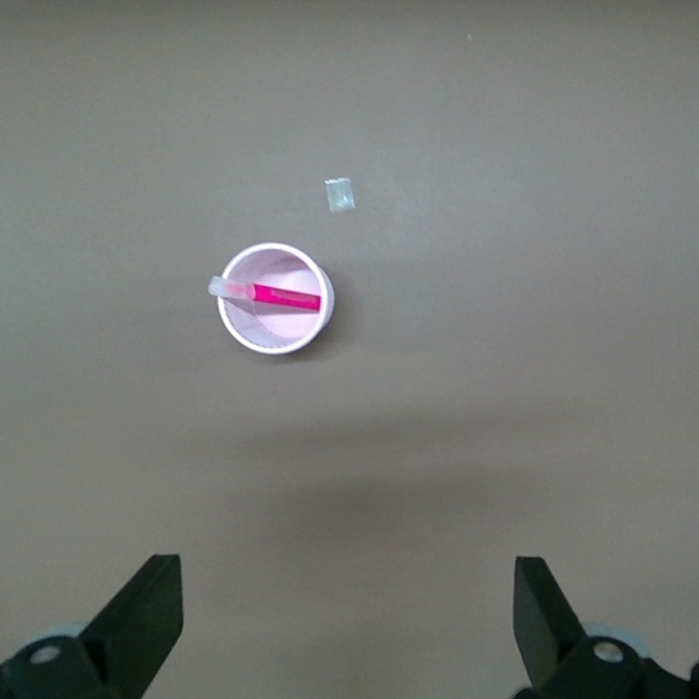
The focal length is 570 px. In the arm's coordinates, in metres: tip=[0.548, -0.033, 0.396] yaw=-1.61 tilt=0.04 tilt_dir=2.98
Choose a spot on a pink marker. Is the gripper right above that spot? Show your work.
Pink marker: pixel (227, 290)
Spot straight below the gripper: (378, 366)
Error right in the image ≈ -0.117 m
Error up in the image ≈ 0.078 m
Image right, in the arm's axes = (cos(yaw), sin(yaw)) = (cos(-1.61), sin(-1.61)) = (-0.039, -0.999)
Image up, in the arm's axes = (-sin(yaw), cos(yaw)) = (0.999, -0.039)
Move = error right · image right + error up · image up = -0.117 · (-0.039, -0.999) + 0.078 · (0.999, -0.039) = (0.082, 0.114) m
Goal = tip + move = (0.548, -0.033) + (0.082, 0.114) = (0.630, 0.081) m
Distance to move = √(0.082² + 0.114²) = 0.140 m
Lined up (within 0.02 m)? 0.140 ≥ 0.02, so no
